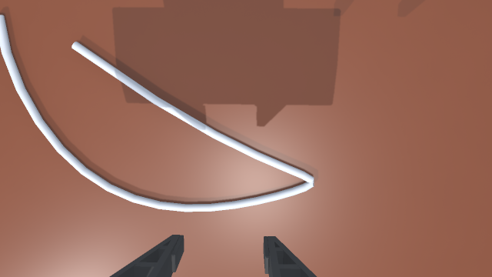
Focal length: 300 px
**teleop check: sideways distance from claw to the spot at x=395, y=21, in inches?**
4.0 in right

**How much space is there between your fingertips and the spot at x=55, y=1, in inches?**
7.3 in

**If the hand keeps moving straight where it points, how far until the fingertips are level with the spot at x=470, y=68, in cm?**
9.0 cm

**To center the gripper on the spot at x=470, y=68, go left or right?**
Right

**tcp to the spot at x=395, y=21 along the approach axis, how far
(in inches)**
3.5 in

